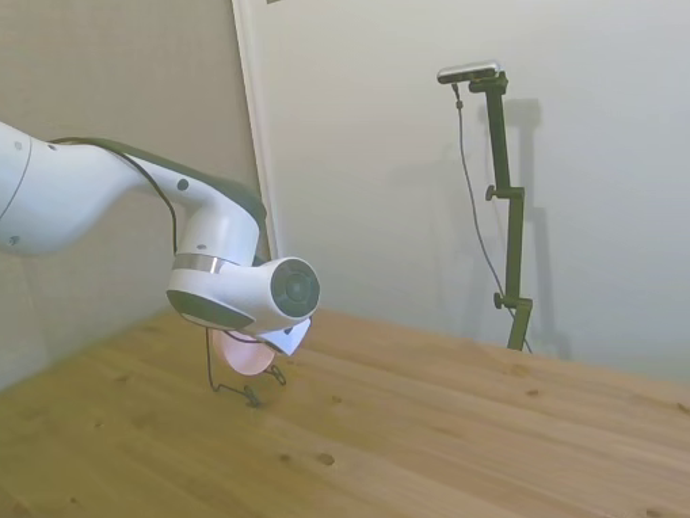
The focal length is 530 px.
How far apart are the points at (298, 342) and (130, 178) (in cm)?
35.0
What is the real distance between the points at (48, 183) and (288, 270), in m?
0.269
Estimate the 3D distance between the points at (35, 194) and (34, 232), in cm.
3.4
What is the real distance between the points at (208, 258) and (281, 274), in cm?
8.8
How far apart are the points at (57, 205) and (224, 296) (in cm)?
21.3
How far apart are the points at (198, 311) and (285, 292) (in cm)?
10.3
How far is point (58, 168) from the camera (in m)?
0.478
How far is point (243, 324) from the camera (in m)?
0.635
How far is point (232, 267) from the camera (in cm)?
61.6
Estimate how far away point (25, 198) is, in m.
0.450
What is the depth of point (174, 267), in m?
0.633
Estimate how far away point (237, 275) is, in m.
0.611
